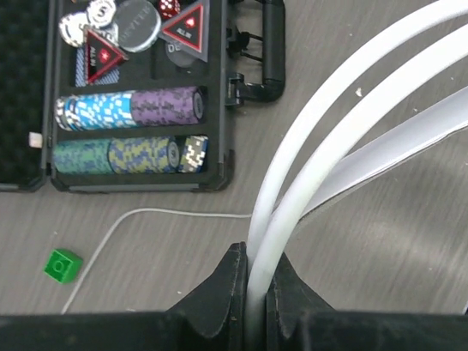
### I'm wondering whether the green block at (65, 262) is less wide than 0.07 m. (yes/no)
yes

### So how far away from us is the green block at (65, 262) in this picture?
about 45.0 cm

